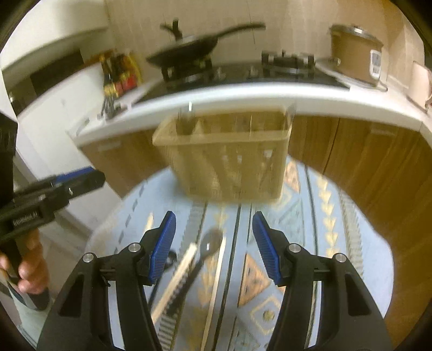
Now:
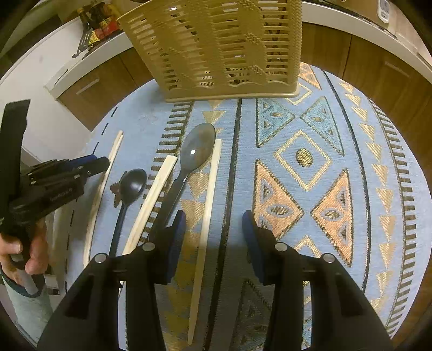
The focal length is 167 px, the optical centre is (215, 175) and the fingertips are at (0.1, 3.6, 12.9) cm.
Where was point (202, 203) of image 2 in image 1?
[213, 276]
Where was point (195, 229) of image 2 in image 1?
[208, 291]
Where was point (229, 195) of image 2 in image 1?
[228, 272]
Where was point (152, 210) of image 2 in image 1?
[181, 277]
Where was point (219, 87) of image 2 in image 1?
[226, 196]
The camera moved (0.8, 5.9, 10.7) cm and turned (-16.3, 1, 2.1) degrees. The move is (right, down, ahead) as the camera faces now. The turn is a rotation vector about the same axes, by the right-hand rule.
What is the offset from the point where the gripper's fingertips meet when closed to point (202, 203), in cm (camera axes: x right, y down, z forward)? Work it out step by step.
Same point in image 1: (213, 276)
Lens distortion: too large to triangulate
Depth ≈ 14.2 cm
Right of the camera = (x - centre x) × depth / focal length = (202 - 215) × 14.2 / 167 = -1.1 cm
Down from the camera = (y - centre y) × depth / focal length = (203 - 175) × 14.2 / 167 = 2.4 cm
Offset = (right, down, depth) - fingertips = (-1.1, 2.4, 14.2) - (0.1, 3.6, 12.9) = (-1.2, -1.2, 1.3) cm
Between the fingers? no
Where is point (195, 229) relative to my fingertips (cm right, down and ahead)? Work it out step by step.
Same point in image 1: (208, 291)
Lens distortion: noticeable, but triangulation still works here
Without the rotation = (208, 291) rotated by (16.3, -1, -2.1) degrees = (209, 231)
Shift in x = 209 - 195 = 14 px
Pixels from centre = 209 - 215 = -6 px
Depth = (focal length × move right - pixels from centre × move ahead) / shift = (167 × 0.8 - (-6) × 10.7) / 14 = (133.6 - (-64.2)) / 14 = 197.8 / 14 = 14.1 cm
Right of the camera ≈ -1.8 cm
Down from the camera ≈ 4.8 cm
Offset = (right, down, depth) - fingertips = (-1.8, 4.8, 14.1) - (0.1, 3.6, 12.9) = (-1.9, 1.2, 1.2) cm
Between the fingers? maybe
